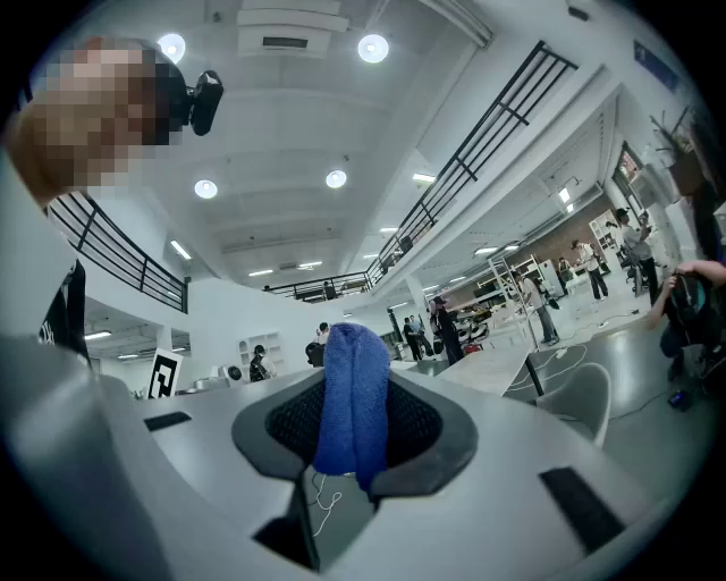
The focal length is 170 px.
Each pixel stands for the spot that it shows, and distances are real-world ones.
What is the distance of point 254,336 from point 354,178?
5.147m

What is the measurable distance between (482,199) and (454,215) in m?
0.569

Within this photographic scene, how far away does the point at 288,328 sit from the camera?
3815mm

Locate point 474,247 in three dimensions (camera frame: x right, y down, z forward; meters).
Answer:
(3.273, -1.110, 4.320)

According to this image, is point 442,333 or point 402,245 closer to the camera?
point 442,333

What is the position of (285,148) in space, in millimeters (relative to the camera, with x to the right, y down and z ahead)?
(-1880, -3463, 3379)

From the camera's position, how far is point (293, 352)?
144.32 inches

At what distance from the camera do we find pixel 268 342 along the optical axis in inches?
137.82

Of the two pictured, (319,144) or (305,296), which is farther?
(305,296)

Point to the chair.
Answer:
(572,397)

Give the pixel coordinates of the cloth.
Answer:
(354, 390)

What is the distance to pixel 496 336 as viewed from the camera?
297.8 cm

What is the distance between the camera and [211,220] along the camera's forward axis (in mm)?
4415

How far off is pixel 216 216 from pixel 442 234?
6571 millimetres

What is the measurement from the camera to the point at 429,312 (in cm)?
405.7

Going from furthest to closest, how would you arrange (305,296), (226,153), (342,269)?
(342,269) > (305,296) > (226,153)

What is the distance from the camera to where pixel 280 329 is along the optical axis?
3727 millimetres

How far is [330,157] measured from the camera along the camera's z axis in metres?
3.942

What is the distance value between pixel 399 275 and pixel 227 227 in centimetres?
600.7
